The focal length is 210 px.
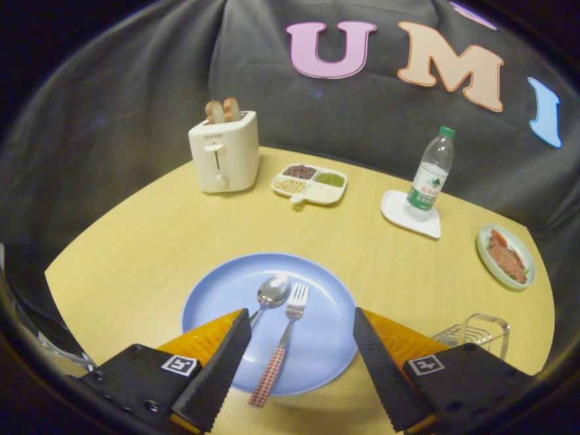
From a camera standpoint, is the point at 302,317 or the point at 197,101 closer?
the point at 302,317

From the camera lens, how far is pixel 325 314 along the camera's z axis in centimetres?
23.0

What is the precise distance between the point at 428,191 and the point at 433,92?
381mm

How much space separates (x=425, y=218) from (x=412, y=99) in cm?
40.6

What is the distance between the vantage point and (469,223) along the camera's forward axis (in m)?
0.391

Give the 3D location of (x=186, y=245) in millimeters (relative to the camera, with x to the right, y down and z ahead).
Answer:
(-181, 53, 341)

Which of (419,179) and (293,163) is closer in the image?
(419,179)

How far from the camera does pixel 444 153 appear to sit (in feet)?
0.986

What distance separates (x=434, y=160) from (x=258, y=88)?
658 mm

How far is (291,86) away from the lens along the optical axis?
59.3cm

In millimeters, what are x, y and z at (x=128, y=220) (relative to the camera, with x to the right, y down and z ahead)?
(-383, 1, 400)

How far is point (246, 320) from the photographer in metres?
0.127

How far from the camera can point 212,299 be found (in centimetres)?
24.3

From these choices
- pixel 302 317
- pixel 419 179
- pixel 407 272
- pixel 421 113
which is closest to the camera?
pixel 302 317

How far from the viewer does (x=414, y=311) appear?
231 millimetres

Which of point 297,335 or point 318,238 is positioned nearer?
point 297,335

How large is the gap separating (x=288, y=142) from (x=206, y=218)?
0.486 meters

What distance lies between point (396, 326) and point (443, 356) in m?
0.048

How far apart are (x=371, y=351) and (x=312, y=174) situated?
1.575 feet

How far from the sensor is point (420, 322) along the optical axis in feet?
0.705

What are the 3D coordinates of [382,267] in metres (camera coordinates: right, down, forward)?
(0.143, 0.087, 0.300)

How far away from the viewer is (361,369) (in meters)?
0.171

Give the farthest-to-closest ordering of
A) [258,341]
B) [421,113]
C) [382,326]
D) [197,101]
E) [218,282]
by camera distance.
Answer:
1. [197,101]
2. [421,113]
3. [218,282]
4. [258,341]
5. [382,326]
